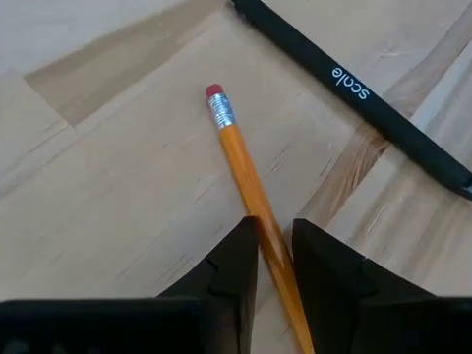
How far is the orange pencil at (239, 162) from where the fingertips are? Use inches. 1.2in.
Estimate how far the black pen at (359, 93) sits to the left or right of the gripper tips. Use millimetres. 27mm right.
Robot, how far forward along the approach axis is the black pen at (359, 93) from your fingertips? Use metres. 0.013m.
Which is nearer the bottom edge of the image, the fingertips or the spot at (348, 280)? The spot at (348, 280).
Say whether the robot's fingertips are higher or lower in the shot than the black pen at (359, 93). Lower.
